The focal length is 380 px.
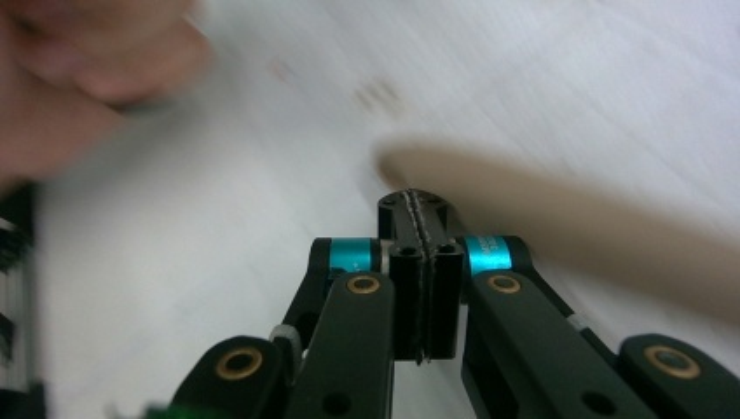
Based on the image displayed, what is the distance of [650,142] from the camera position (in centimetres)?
10.2

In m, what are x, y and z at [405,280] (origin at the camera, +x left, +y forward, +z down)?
(-0.007, 0.074, 0.014)

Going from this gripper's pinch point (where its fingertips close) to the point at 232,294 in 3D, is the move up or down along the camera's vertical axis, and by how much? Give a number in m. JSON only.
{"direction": "down", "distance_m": 0.024}

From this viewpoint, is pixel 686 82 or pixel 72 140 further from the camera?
pixel 72 140

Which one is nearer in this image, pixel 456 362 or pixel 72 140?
pixel 456 362

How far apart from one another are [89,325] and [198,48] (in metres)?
0.121

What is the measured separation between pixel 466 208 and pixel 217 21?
169 millimetres

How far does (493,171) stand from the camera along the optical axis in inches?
4.52

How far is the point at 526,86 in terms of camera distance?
0.395ft

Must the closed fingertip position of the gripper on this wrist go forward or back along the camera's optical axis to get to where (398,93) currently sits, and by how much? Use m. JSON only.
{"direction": "forward", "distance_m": 0.025}

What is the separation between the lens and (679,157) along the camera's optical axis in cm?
9.8

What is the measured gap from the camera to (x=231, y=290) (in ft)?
0.443

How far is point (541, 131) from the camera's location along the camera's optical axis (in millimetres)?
114

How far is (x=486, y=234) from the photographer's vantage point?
108mm

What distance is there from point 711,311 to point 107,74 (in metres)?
0.172

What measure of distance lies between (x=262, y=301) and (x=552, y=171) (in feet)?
0.328

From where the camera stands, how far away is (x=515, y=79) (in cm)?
12.3

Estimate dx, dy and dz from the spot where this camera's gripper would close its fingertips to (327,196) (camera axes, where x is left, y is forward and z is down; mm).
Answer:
(24, 21, -11)

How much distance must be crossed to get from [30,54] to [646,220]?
174 millimetres

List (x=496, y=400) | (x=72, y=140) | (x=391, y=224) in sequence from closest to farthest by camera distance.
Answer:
(x=496, y=400)
(x=391, y=224)
(x=72, y=140)

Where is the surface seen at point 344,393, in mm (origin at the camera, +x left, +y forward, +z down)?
(3, 45, 22)

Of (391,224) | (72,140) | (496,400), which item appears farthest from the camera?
(72,140)

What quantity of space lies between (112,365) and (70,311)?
1.56 inches

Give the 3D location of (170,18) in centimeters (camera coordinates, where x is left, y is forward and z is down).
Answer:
(6.2, 11.8, -6.0)

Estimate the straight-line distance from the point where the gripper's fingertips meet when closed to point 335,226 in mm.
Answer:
26

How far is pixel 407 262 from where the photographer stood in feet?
0.240

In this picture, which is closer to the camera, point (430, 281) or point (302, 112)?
point (430, 281)
